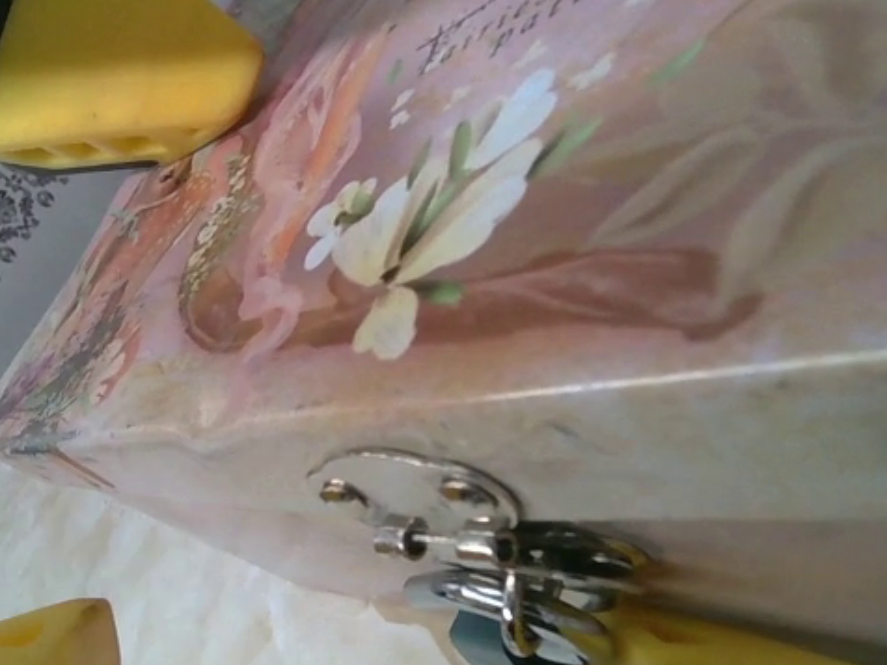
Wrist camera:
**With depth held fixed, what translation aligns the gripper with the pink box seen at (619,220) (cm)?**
Right 1.9 cm, then up 5.9 cm.

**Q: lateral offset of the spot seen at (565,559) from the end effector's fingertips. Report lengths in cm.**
Right 2.1 cm.

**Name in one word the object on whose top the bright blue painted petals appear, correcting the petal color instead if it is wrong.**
White

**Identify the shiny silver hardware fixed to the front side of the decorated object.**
It is a metal latch or clasp.

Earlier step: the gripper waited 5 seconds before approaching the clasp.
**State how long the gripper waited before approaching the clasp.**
5 seconds

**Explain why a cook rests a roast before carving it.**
Resting helps the meat hold on to its juices when it is cut.

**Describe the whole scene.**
A pinkish box decorated with painted flowers and leaves fills most of the view, with a shiny metal clasp on its side. Yellow gripper parts show at the edges, and a pale surface is visible at the lower left.

